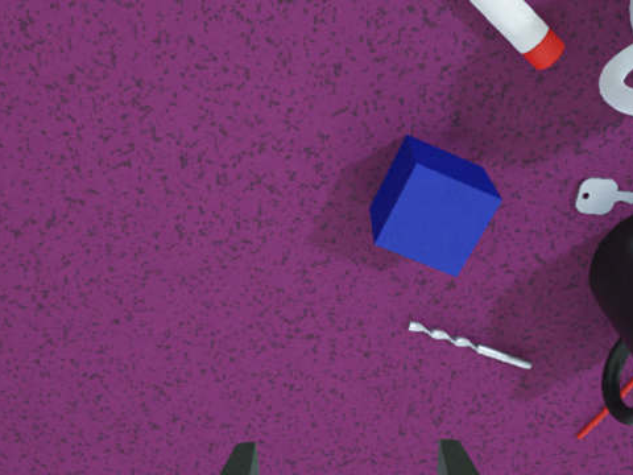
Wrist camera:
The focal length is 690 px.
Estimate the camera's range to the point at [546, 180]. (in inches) 14.7
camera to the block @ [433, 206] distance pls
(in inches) 13.0
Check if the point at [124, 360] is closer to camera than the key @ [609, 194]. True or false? False
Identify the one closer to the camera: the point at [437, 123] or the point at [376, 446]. point at [437, 123]
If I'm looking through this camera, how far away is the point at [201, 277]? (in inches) 15.8
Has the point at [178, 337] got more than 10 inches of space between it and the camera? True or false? True
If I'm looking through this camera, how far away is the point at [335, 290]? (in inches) 15.9
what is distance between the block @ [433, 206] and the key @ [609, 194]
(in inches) 4.4
